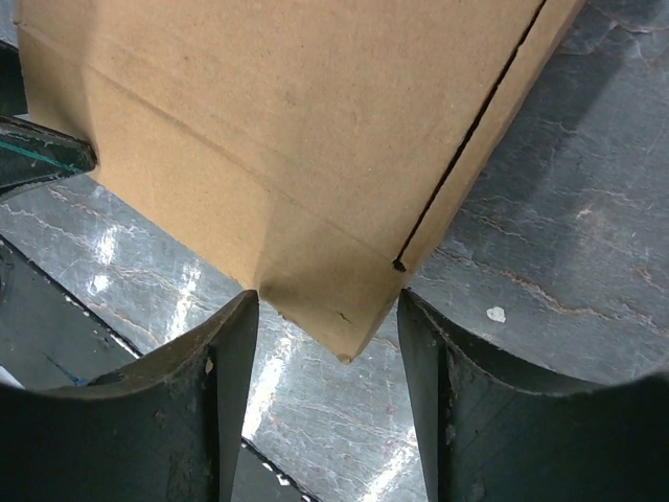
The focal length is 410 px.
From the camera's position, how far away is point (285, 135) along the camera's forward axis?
4.67 inches

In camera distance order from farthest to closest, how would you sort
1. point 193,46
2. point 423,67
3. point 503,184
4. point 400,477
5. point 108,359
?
point 108,359
point 400,477
point 503,184
point 193,46
point 423,67

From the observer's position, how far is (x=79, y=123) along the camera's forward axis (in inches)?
6.42

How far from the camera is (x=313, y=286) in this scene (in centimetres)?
13.1

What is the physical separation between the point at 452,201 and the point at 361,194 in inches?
0.96

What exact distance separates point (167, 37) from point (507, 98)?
0.103 m

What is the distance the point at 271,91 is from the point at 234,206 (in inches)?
1.51

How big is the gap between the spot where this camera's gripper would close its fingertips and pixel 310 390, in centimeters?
7.9

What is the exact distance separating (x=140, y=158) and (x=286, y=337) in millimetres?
107

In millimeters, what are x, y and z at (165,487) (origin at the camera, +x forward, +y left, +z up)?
(71, 29, -41)

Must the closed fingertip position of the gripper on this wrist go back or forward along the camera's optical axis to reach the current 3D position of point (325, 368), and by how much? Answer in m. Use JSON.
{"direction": "forward", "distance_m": 0.051}

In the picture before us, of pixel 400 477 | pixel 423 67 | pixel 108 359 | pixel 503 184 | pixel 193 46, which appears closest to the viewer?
pixel 423 67

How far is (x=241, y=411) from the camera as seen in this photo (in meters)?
0.123

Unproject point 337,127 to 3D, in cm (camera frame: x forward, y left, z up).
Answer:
(11.1, -0.1, 3.4)

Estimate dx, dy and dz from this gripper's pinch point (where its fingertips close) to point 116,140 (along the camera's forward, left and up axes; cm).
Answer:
(0.5, 8.0, 6.0)

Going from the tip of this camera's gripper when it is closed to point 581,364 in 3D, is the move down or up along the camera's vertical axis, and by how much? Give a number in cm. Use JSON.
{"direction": "down", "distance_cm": 2.3}

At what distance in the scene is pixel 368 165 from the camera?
0.363 ft

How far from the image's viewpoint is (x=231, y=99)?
12.3 centimetres

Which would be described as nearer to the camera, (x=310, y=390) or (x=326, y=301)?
(x=326, y=301)

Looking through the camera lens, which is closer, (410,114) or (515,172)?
(410,114)

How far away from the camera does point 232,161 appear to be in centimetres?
12.9

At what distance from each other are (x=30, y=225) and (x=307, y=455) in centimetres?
24.0

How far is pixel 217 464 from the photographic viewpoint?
96mm

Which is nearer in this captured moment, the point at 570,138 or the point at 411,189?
the point at 411,189

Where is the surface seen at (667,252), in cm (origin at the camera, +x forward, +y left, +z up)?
(13.0, -10.8, 0.0)

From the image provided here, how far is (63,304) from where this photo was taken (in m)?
0.283

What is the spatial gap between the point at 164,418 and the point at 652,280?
0.494 ft
